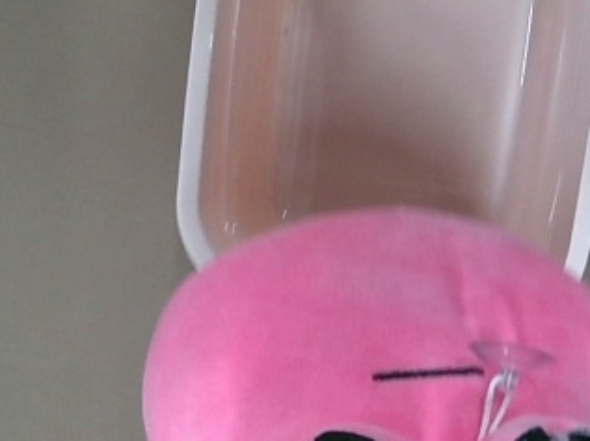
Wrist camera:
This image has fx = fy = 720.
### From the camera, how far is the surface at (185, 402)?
21.5 cm

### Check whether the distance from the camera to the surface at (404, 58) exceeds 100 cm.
No

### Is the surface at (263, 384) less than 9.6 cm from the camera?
No

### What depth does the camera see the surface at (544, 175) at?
48.5 cm

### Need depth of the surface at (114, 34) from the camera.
57.1 cm

